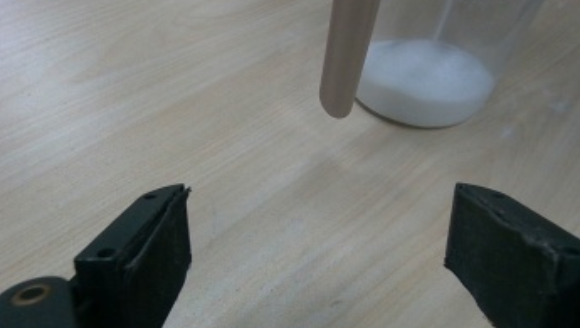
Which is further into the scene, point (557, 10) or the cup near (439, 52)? point (557, 10)
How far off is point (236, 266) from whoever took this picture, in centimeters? 14.1 cm
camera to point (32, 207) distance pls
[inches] 6.1 in
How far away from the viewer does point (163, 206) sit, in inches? 3.3 in
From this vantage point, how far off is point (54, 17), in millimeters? 247 mm
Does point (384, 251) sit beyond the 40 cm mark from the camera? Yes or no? no
